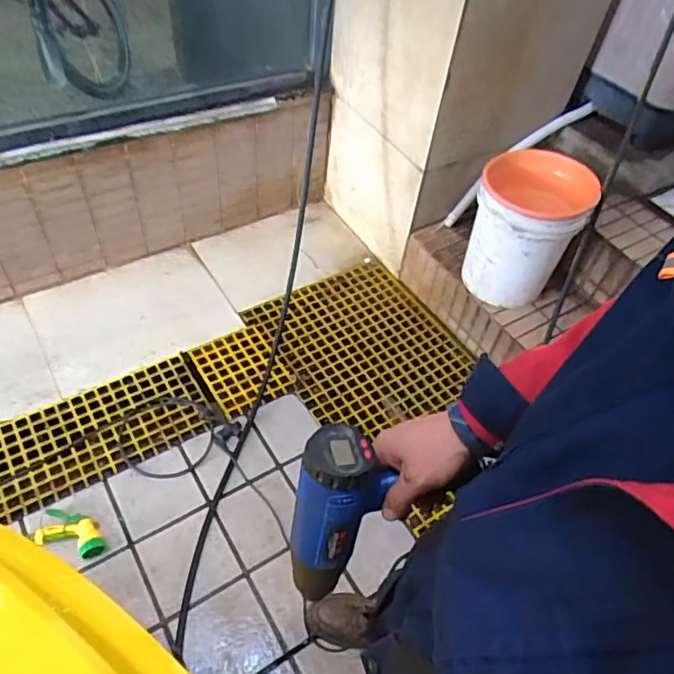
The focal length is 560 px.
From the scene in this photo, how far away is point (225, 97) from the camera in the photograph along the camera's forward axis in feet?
5.927

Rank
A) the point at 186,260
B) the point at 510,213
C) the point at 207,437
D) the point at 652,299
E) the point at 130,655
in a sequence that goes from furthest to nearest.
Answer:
the point at 186,260, the point at 207,437, the point at 510,213, the point at 130,655, the point at 652,299

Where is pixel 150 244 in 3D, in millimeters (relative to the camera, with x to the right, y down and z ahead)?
(-681, -339, 2050)

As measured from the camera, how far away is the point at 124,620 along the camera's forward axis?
841 millimetres

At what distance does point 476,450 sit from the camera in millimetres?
523

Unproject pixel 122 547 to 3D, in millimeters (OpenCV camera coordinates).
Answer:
(-539, 529, 1414)

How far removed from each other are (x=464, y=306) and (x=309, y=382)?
55.7 centimetres

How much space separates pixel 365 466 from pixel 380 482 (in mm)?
73

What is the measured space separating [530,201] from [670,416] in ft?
4.440

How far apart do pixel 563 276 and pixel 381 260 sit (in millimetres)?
668

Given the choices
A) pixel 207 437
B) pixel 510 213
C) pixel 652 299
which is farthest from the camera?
pixel 207 437

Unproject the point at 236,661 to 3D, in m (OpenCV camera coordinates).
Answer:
(-0.228, 0.735, 1.275)

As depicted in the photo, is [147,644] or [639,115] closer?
[147,644]

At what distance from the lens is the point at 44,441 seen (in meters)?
1.607

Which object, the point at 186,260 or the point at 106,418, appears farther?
the point at 186,260

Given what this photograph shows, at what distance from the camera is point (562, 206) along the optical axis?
1452 mm

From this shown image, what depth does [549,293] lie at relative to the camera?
1.721 m

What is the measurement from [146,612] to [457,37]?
158.6cm

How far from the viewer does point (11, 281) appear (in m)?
1.928

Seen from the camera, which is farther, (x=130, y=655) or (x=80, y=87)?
(x=80, y=87)

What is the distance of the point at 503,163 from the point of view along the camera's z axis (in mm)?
1560

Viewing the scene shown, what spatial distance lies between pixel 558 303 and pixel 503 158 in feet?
1.554

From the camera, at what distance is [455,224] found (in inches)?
75.73
